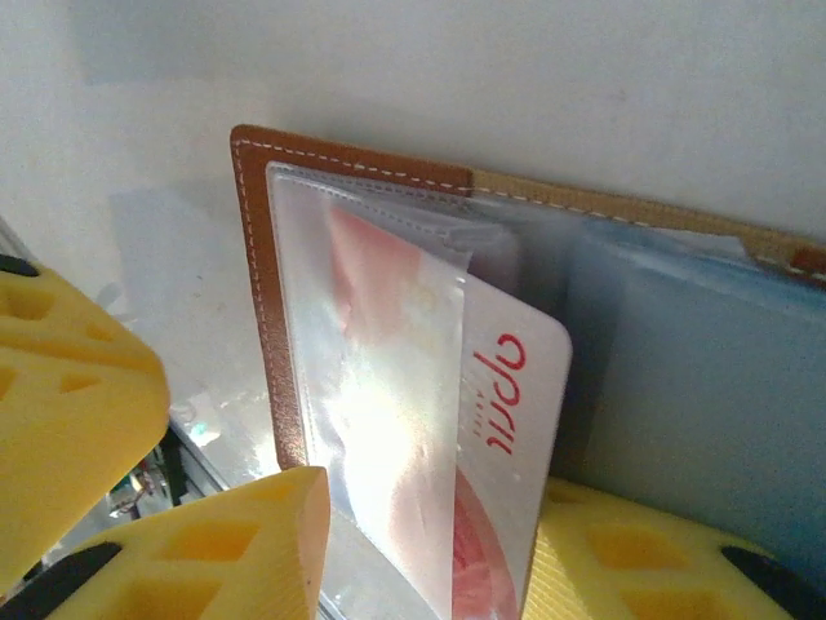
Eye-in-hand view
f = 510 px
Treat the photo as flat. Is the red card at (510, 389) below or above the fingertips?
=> Above
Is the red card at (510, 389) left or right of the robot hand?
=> Right
